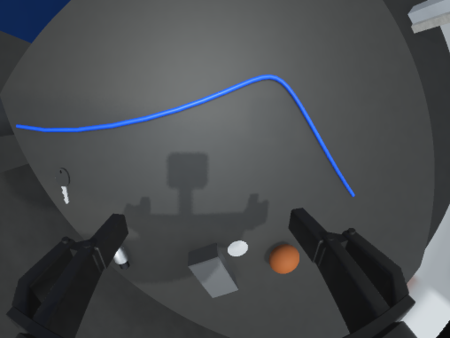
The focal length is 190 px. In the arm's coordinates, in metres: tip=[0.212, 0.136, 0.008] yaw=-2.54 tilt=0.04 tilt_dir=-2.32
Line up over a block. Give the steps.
Block: pixel (212, 271)
Spot straight below the gripper: (203, 182)
Gap right in the picture ≈ 0.006 m
Gap up in the picture ≈ -0.101 m
Picture right, in the arm's axes = (cos(yaw), sin(yaw)) = (cos(-2.54), sin(-2.54)) = (-0.824, -0.566)
Picture up, in the arm's axes = (-sin(yaw), cos(yaw)) = (0.566, -0.824)
Move = gap right × picture right + gap up × picture up = 0.006 × (-0.824, -0.566) + (-0.101) × (0.566, -0.824) = (-0.062, 0.080) m
Target = tip + move = (0.212, 0.136) + (-0.062, 0.080) = (0.150, 0.216) m
Length of the move = √((-0.062)² + 0.080²) = 0.101 m
Lined up already (within 0.02 m)? 0.101 ≥ 0.02, so no
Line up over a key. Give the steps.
Key: pixel (63, 181)
Spot straight below the gripper: (203, 182)
Gap right in the picture ≈ -0.174 m
Gap up in the picture ≈ -0.002 m
Picture right, in the arm's axes = (cos(yaw), sin(yaw)) = (cos(-2.54), sin(-2.54)) = (-0.824, -0.566)
Picture up, in the arm's axes = (-sin(yaw), cos(yaw)) = (0.566, -0.824)
Move = gap right × picture right + gap up × picture up = -0.174 × (-0.824, -0.566) + (-0.002) × (0.566, -0.824) = (0.142, 0.100) m
Target = tip + move = (0.212, 0.136) + (0.142, 0.100) = (0.354, 0.236) m
Length of the move = √(0.142² + 0.100²) = 0.174 m
Lined up already (within 0.02 m)? 0.174 ≥ 0.02, so no
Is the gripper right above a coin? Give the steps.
Coin: pixel (237, 247)
Spot straight below the gripper: (203, 182)
Gap right in the picture ≈ 0.040 m
Gap up in the picture ≈ -0.090 m
Picture right, in the arm's axes = (cos(yaw), sin(yaw)) = (cos(-2.54), sin(-2.54)) = (-0.824, -0.566)
Picture up, in the arm's axes = (-sin(yaw), cos(yaw)) = (0.566, -0.824)
Move = gap right × picture right + gap up × picture up = 0.040 × (-0.824, -0.566) + (-0.090) × (0.566, -0.824) = (-0.084, 0.052) m
Target = tip + move = (0.212, 0.136) + (-0.084, 0.052) = (0.128, 0.188) m
Length of the move = √((-0.084)² + 0.052²) = 0.099 m
Lined up (within 0.02 m)? 0.099 ≥ 0.02, so no
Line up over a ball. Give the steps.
Ball: pixel (283, 258)
Spot straight below the gripper: (203, 182)
Gap right in the picture ≈ 0.089 m
Gap up in the picture ≈ -0.094 m
Picture right, in the arm's axes = (cos(yaw), sin(yaw)) = (cos(-2.54), sin(-2.54)) = (-0.824, -0.566)
Picture up, in the arm's axes = (-sin(yaw), cos(yaw)) = (0.566, -0.824)
Move = gap right × picture right + gap up × picture up = 0.089 × (-0.824, -0.566) + (-0.094) × (0.566, -0.824) = (-0.127, 0.027) m
Target = tip + move = (0.212, 0.136) + (-0.127, 0.027) = (0.085, 0.163) m
Length of the move = √((-0.127)² + 0.027²) = 0.130 m
Lined up already (within 0.02 m)? 0.130 ≥ 0.02, so no
